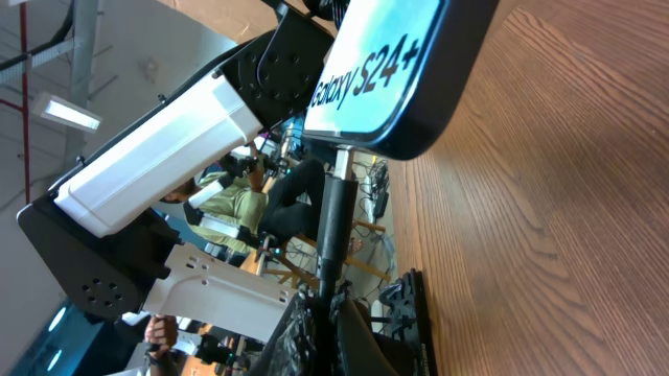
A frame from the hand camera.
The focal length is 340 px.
What's the camera-distance offset of the long ceiling lamp at (64, 111) beyond the spot at (52, 191)?
1: 227 inches 2: 106 inches

2

The long ceiling lamp at (64, 111) to the spot at (546, 233), how far?
1: 148 inches 2: 275 inches

1

How far away from the viewer does the charger at (333, 221) sit?
1: 7 inches 2: 12 inches 3: 4 inches

3

From where the camera stands, is the spot at (198, 49) or the spot at (546, 233) closer?
1: the spot at (546, 233) 2: the spot at (198, 49)

1

Compute the depth of the spot at (504, 294) in camera coordinates.
1: 25 inches 2: 42 inches 3: 16 inches

3

Length of the straight line joining the spot at (198, 49) and the charger at (333, 221)?
1: 155 inches 2: 90 inches

1

From where this photo was taken, how far away is the spot at (470, 224)?
1: 9 inches 2: 20 inches

2

